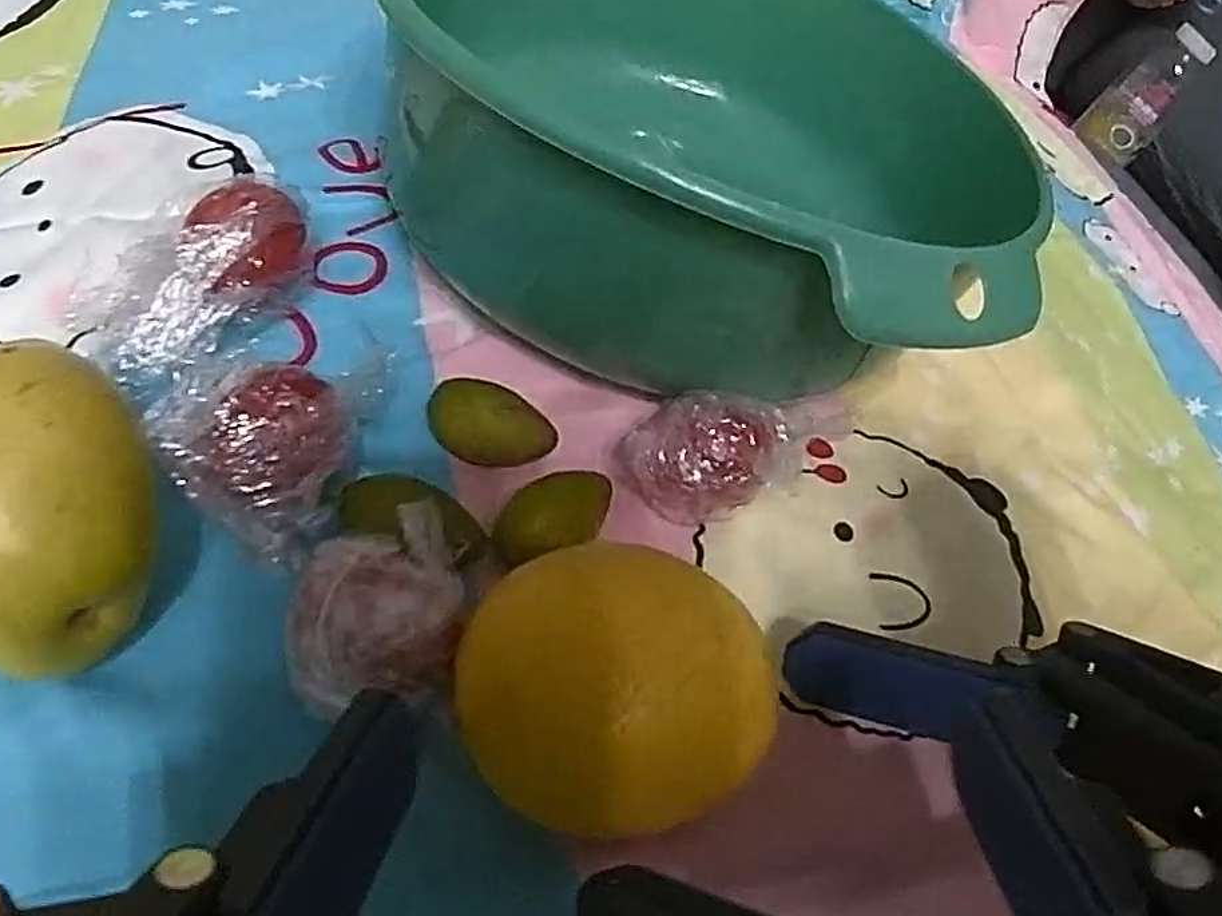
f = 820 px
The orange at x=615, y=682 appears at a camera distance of 4.8 inches.
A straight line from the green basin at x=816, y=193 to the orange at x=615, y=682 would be 9.5 inches long.
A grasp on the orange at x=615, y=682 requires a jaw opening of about 2.0 inches.
